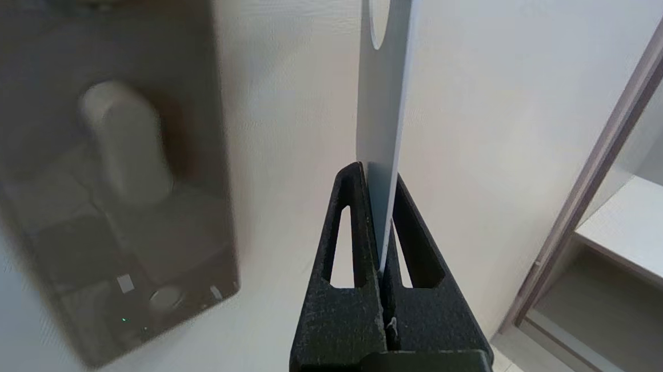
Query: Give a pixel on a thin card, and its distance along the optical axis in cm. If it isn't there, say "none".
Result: (386, 124), 10.4 centimeters
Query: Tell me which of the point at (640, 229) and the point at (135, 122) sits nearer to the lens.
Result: the point at (135, 122)
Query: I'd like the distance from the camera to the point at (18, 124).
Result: 12.7 centimeters
